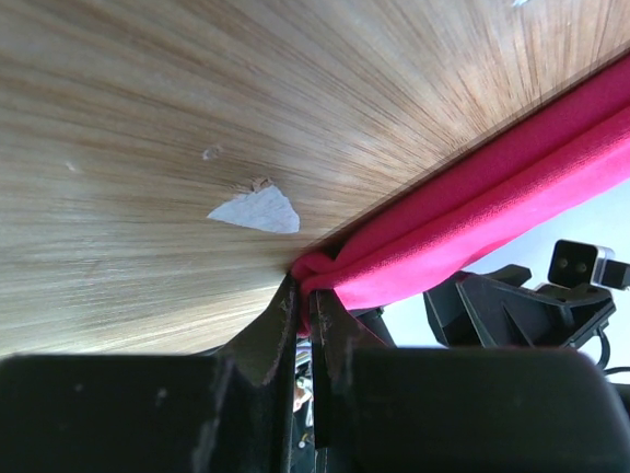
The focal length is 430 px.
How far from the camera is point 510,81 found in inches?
2.98

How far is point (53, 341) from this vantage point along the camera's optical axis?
0.319ft

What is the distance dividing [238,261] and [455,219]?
0.056 meters

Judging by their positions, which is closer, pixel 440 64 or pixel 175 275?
pixel 440 64

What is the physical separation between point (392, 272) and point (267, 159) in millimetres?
76

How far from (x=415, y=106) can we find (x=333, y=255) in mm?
81

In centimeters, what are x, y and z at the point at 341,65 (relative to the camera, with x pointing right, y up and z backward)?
(0.3, 1.9, -4.8)

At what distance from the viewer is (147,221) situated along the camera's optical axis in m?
0.063

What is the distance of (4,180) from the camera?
0.041 metres

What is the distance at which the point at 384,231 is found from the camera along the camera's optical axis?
12.1cm

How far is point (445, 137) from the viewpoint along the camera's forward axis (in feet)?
0.290

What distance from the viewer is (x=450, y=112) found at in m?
0.076

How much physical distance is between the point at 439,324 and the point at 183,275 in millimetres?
283

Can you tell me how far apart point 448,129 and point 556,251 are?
1.179 ft

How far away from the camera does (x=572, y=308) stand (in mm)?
311

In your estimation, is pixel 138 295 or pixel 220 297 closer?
pixel 138 295

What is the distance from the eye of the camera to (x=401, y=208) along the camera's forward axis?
0.388 ft

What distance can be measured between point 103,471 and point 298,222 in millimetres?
73

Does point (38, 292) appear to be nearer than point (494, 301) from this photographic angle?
Yes

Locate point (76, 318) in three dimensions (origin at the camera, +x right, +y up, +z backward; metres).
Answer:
(-0.050, -0.017, -0.089)

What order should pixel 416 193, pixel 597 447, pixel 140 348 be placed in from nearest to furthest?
pixel 597 447
pixel 416 193
pixel 140 348

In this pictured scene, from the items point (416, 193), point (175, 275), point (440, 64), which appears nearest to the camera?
point (440, 64)

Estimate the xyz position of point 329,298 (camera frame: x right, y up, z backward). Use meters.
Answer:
(0.004, -0.017, -0.119)
